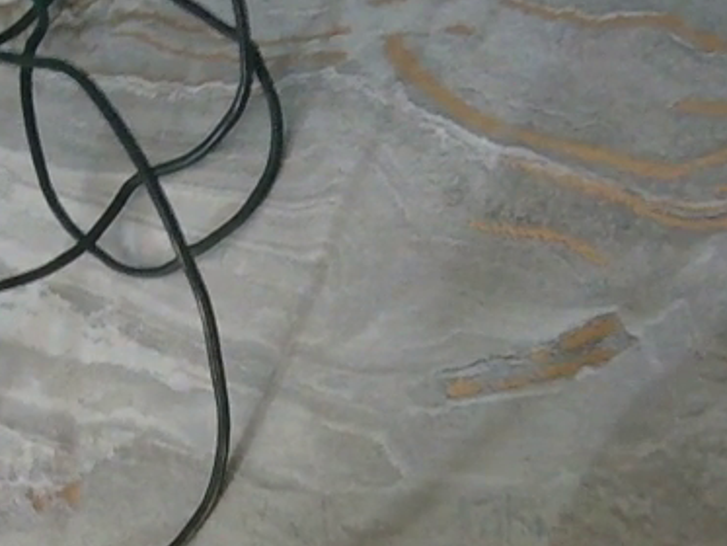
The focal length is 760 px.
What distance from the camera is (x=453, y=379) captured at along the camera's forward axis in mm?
102

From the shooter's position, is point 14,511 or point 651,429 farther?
point 14,511

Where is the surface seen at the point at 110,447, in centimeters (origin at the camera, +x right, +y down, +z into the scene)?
(-4.1, 2.8, 11.8)

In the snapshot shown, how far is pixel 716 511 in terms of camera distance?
9.0 centimetres

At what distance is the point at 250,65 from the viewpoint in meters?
0.12

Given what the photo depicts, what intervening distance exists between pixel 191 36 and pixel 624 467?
0.09 meters

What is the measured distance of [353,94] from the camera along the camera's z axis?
112 mm

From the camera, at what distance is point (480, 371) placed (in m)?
0.10

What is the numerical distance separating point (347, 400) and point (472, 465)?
0.063 ft

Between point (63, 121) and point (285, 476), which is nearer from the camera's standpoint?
point (285, 476)

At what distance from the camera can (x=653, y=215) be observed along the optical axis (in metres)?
0.10

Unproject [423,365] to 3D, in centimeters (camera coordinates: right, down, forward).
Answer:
(0.8, 1.3, 10.4)

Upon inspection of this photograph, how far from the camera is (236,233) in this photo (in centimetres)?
11.6

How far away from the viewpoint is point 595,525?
3.72 inches

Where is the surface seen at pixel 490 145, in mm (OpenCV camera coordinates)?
(17, -17, 105)

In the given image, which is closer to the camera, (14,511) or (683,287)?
(683,287)

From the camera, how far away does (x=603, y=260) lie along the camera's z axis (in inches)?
3.87

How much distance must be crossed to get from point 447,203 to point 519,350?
2.2 centimetres

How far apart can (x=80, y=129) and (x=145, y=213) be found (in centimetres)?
2.0

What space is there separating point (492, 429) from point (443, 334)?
0.56 inches

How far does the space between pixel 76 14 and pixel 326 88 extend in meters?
0.05
